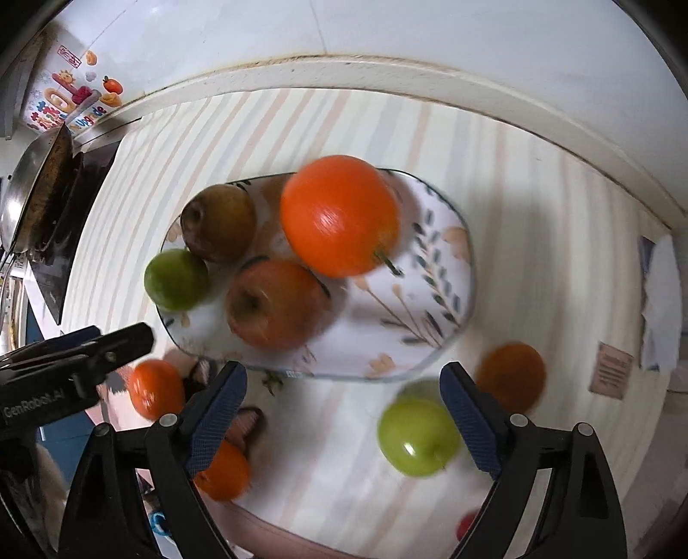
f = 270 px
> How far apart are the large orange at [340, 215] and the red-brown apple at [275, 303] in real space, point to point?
Approx. 5.9 cm.
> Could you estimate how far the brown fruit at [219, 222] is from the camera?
Approx. 16.9 cm.
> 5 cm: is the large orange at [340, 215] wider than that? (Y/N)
Y.
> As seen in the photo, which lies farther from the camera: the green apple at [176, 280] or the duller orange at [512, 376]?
The green apple.
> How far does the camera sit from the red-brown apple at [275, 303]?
Approx. 14.4 cm.
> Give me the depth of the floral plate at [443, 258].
Approx. 17.9 cm.
